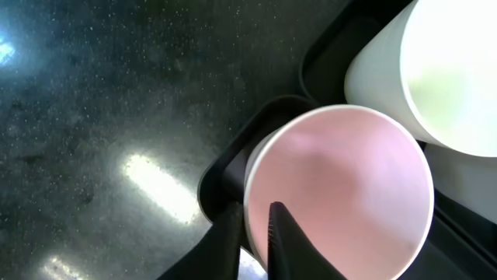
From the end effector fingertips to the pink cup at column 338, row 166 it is 0.064 meters.
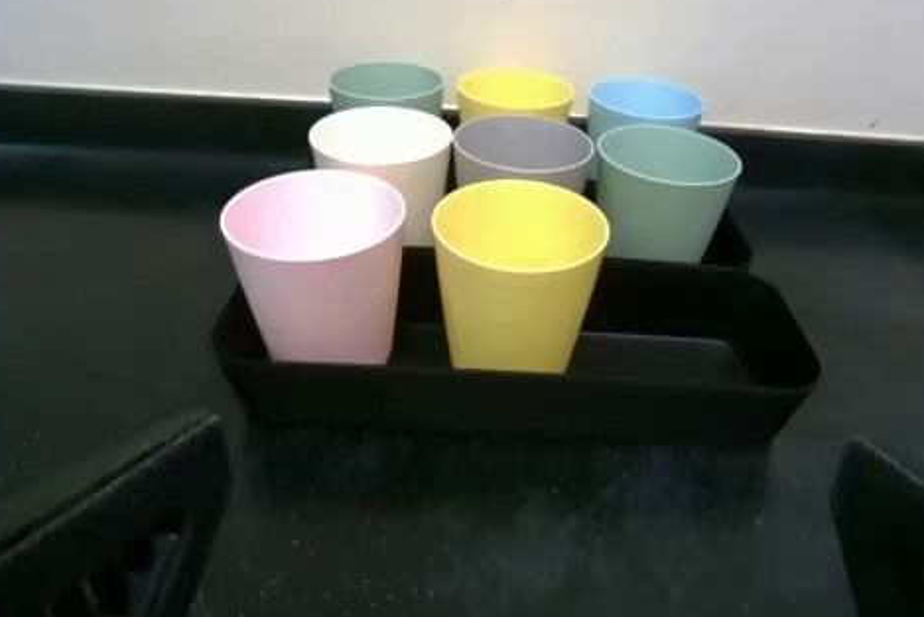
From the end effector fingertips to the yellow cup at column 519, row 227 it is 0.218 meters.
